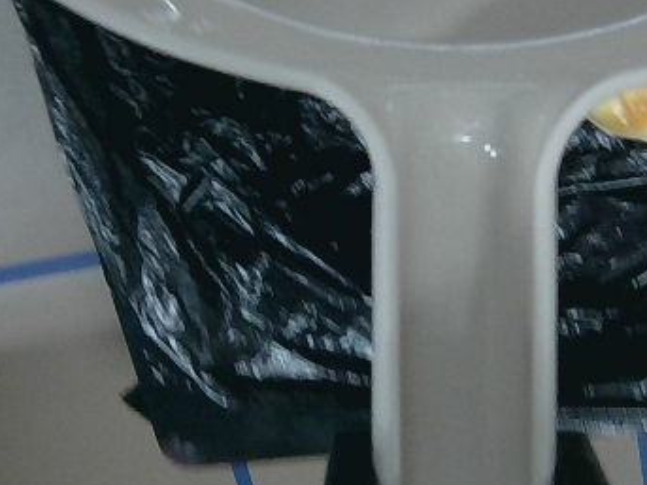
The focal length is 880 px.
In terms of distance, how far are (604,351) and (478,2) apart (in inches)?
11.45

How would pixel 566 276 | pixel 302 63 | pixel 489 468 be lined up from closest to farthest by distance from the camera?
1. pixel 489 468
2. pixel 302 63
3. pixel 566 276

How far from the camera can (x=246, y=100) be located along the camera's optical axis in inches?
16.95

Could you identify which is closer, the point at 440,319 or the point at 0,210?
the point at 440,319

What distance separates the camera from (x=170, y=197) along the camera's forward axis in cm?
45.3

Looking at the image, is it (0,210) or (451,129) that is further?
(0,210)

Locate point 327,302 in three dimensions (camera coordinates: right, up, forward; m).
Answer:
(0.002, -0.032, 0.464)

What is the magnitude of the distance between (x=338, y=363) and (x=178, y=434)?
104 millimetres

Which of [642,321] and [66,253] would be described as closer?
[642,321]

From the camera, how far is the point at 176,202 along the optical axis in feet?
1.487

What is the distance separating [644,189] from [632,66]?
269 millimetres

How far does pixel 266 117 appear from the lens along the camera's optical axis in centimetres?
43.2

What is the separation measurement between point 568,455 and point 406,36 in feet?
0.358

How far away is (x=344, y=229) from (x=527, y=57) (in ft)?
0.842

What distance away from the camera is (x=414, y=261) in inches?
6.20

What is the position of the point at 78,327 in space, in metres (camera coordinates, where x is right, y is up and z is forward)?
(-0.139, -0.048, 0.514)

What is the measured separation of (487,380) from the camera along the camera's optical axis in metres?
0.154

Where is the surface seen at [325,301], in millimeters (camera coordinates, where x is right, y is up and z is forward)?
(1, -31, 464)

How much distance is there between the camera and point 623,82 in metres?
0.161

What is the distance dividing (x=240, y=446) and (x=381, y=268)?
374mm

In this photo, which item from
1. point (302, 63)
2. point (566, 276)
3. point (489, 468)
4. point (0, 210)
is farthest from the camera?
point (0, 210)

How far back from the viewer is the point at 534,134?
158 mm

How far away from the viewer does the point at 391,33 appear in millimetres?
209
